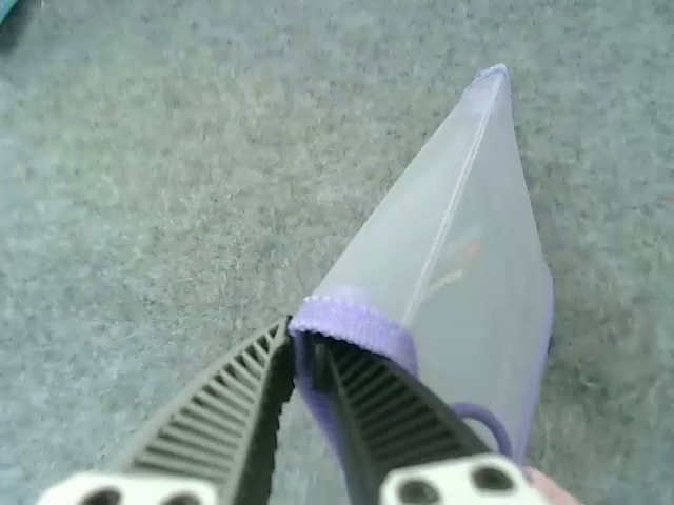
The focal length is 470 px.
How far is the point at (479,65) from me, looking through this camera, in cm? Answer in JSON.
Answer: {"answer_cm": 29.5}
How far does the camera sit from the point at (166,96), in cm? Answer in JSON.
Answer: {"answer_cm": 29.4}
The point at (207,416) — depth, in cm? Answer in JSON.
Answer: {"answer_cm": 9.0}
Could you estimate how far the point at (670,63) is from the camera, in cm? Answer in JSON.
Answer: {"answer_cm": 29.3}
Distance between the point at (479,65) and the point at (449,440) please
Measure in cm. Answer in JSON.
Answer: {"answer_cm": 26.6}
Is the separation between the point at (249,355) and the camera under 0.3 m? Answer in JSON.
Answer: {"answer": true}
